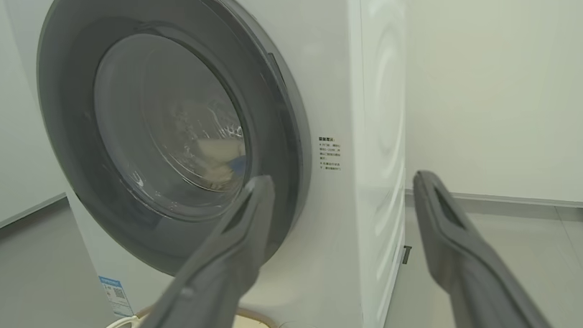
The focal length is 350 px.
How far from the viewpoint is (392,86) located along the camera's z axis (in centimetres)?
59.3

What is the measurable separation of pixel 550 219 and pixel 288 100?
1.01 metres

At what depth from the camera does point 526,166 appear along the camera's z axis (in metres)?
0.95

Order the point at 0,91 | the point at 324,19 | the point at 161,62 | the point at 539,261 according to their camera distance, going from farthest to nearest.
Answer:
the point at 0,91 > the point at 539,261 > the point at 161,62 > the point at 324,19

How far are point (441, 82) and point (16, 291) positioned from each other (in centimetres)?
129.9

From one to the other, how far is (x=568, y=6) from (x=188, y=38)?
910mm

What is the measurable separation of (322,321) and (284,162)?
29.7 centimetres

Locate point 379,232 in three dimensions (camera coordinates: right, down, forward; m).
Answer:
(0.152, 0.118, 0.606)

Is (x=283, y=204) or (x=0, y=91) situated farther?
(x=0, y=91)

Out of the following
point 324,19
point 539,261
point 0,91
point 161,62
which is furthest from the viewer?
point 0,91

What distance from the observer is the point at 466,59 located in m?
0.90

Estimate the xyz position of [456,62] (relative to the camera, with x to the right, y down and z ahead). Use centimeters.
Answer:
(46.0, -28.3, 91.4)

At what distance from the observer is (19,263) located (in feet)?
3.93

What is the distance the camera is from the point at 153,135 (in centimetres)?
68.7

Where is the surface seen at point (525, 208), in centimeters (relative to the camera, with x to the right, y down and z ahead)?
(76.0, 14.9, 106.6)

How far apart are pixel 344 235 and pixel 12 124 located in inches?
49.46

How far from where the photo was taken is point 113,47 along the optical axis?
54.3 centimetres

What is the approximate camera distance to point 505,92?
0.90m

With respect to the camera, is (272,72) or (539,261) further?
(539,261)

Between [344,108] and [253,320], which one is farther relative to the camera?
[253,320]

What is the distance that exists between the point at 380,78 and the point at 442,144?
1.932ft

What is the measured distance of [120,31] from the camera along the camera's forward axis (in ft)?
1.64

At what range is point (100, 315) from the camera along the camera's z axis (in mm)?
921
